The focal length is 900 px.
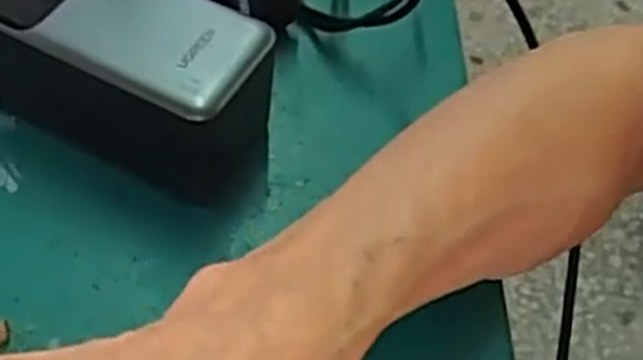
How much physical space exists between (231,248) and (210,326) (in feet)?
0.36

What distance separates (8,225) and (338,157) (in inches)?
4.97

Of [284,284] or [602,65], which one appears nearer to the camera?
[284,284]

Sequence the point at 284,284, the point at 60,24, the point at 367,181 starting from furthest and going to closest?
the point at 60,24 → the point at 367,181 → the point at 284,284

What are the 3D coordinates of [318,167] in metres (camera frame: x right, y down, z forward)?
(-0.001, -0.005, 0.344)

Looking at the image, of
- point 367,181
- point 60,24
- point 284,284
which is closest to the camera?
point 284,284

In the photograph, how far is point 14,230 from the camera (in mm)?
312

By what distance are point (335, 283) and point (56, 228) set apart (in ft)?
0.43

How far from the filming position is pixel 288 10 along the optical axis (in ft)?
1.25

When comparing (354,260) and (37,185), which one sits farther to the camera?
(37,185)

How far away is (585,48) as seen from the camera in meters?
0.32

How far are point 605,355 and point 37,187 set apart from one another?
1.00 meters

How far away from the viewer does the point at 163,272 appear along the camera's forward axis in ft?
1.01

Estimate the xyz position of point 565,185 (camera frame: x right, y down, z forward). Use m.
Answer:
(0.076, 0.001, 0.292)

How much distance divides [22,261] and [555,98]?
18.7 centimetres

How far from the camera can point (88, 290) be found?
0.989 ft

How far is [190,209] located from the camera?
324mm

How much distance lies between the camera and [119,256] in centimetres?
31.1

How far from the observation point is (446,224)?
25.7 centimetres

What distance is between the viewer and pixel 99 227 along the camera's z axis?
1.038ft

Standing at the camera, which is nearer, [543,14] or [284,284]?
[284,284]

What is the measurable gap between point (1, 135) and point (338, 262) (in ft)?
0.55

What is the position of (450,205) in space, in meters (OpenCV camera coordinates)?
(0.036, 0.007, 0.264)
